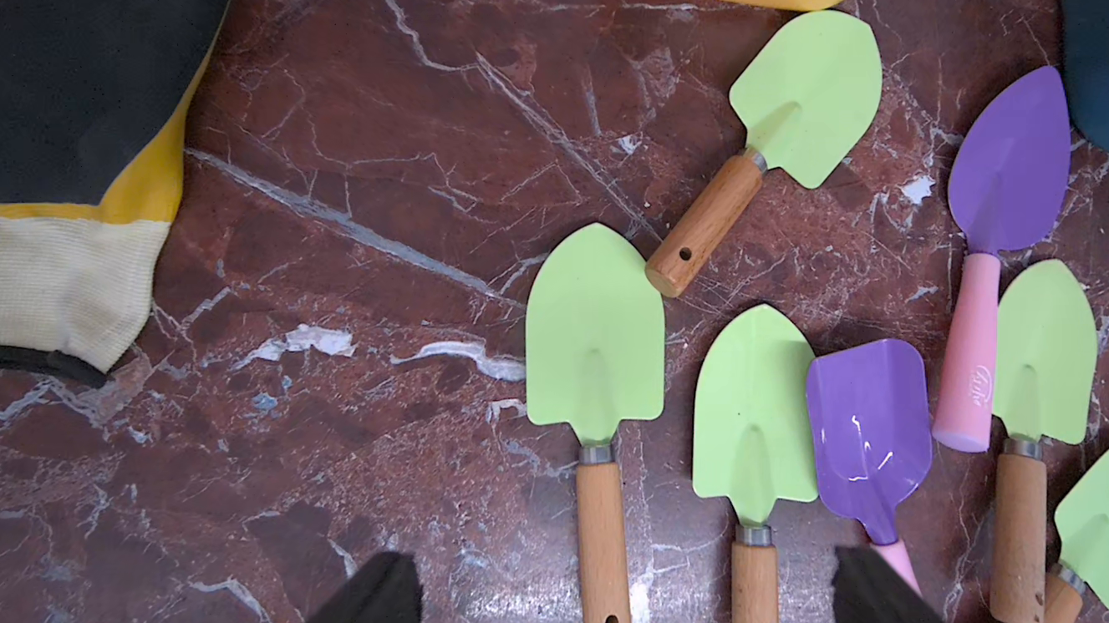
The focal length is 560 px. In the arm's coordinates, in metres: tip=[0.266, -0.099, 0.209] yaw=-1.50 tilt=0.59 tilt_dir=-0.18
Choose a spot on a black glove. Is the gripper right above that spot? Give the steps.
Black glove: pixel (56, 23)
Spot straight below the gripper: (560, 409)
Error right in the image ~ -0.215 m
Error up in the image ~ 0.160 m
Image right, in the arm's axes = (cos(yaw), sin(yaw)) = (cos(-1.50), sin(-1.50)) = (0.071, -0.997)
Image up, in the arm's axes = (-sin(yaw), cos(yaw)) = (0.997, 0.071)
Move = error right * image right + error up * image up = -0.215 * (0.071, -0.997) + 0.160 * (0.997, 0.071) = (0.144, 0.226) m
Goal = tip + move = (0.266, -0.099) + (0.144, 0.226) = (0.410, 0.127) m
Length of the move = sqrt(0.144**2 + 0.226**2) = 0.268 m
Lined up (within 0.02 m)? 0.268 >= 0.02, so no
